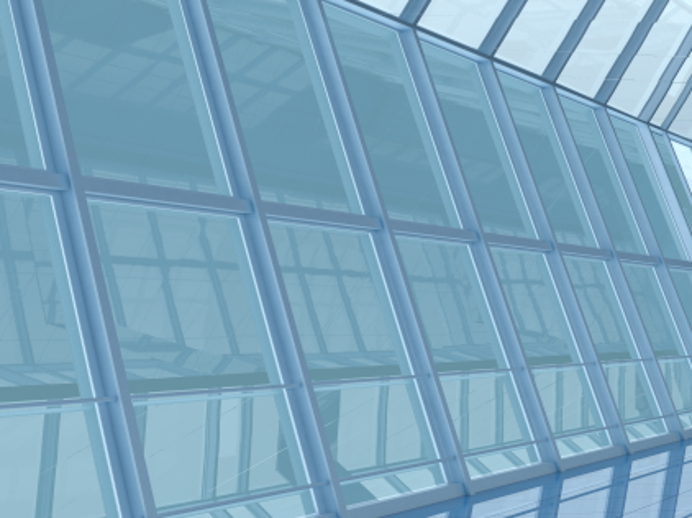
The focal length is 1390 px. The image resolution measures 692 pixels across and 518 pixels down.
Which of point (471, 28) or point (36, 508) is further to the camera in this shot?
point (36, 508)

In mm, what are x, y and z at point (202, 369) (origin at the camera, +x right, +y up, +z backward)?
(-3977, -2932, -41803)

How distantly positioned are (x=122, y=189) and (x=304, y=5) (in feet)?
13.4

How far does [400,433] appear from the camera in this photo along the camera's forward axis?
35893 mm

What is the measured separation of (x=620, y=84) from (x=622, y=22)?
458 centimetres

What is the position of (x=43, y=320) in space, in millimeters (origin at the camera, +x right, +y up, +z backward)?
(-9406, -1679, -46529)

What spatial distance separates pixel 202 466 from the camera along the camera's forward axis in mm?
41585

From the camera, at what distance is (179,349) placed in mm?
42608

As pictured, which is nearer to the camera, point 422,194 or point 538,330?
point 538,330

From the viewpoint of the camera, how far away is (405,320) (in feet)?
39.8

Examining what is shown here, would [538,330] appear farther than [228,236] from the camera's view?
No

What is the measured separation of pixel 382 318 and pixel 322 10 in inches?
962

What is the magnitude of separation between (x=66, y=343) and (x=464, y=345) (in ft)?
52.0

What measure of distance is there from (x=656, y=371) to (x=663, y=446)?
140 centimetres

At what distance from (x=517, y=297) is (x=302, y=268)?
7308 mm

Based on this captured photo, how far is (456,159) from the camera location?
46.4 feet

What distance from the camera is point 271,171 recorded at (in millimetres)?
41175

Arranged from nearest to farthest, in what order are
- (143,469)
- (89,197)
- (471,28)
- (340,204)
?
(143,469)
(89,197)
(471,28)
(340,204)

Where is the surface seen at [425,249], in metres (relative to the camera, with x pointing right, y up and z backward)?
(2.05, 0.28, -36.32)

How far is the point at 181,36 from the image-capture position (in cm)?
4510

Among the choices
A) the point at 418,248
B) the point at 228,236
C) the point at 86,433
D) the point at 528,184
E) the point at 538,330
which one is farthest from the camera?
the point at 86,433

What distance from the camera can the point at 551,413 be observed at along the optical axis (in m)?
33.1

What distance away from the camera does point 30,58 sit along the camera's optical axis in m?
9.05
